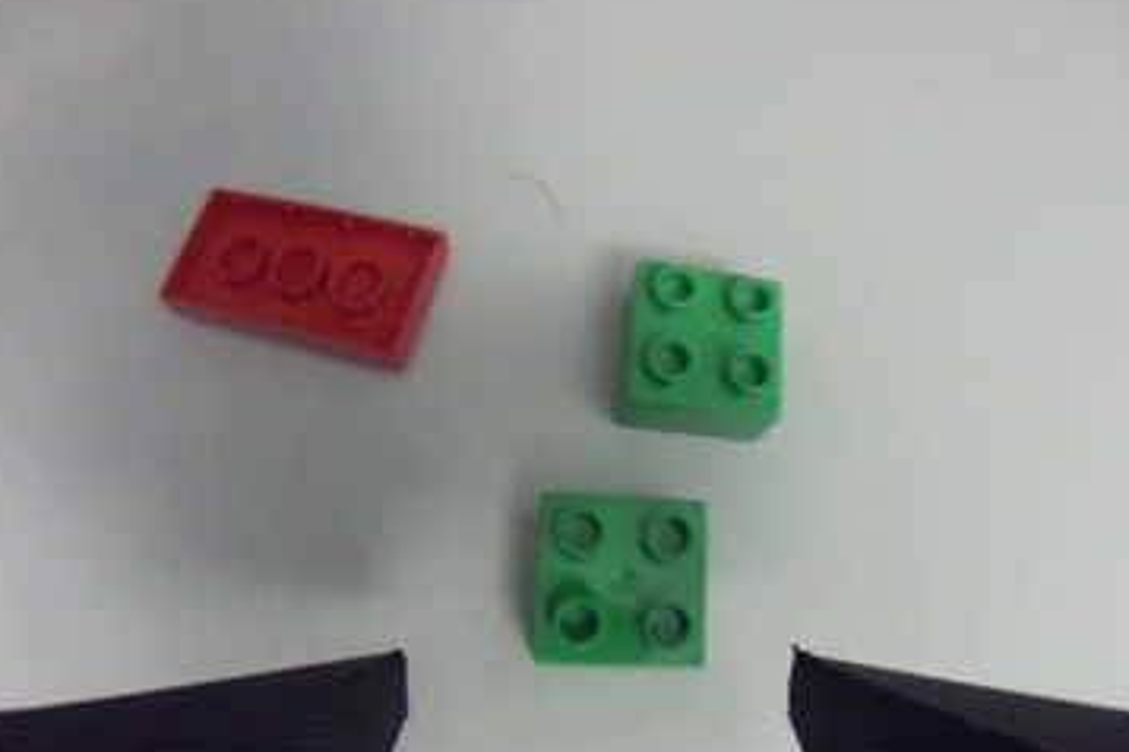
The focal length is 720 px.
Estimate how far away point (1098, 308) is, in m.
0.179
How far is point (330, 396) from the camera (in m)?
0.151
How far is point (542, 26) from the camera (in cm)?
17.9
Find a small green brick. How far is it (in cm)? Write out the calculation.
Position in the image: (621, 573)
Endpoints: (532, 578), (706, 578)
Span in the image = 706 - 532 = 174 px
Actual span ≈ 3.1 cm
Distance from the camera = focal length * actual span / span in the image = 720 * 3.1 / 174 = 12.8 cm
